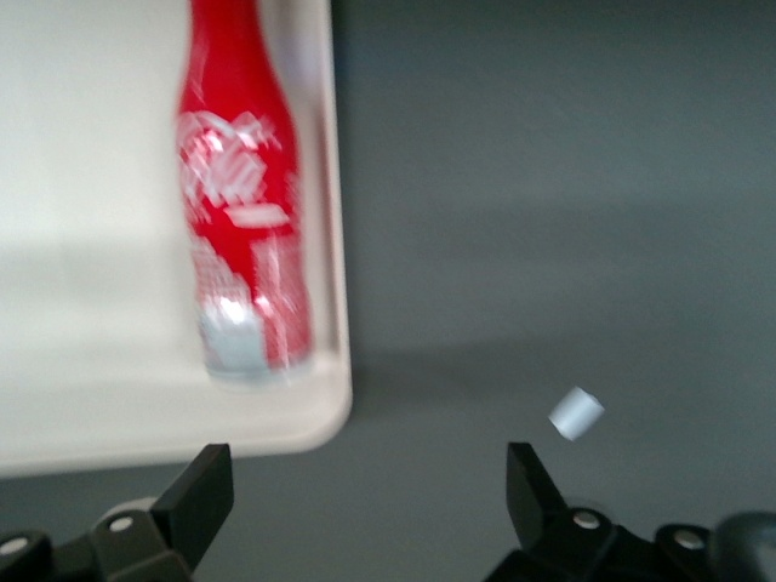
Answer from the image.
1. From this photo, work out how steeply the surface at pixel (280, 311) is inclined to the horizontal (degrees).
33
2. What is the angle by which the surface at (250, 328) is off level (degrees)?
7
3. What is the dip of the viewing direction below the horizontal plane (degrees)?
75
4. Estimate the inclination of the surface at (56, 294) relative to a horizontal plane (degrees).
2
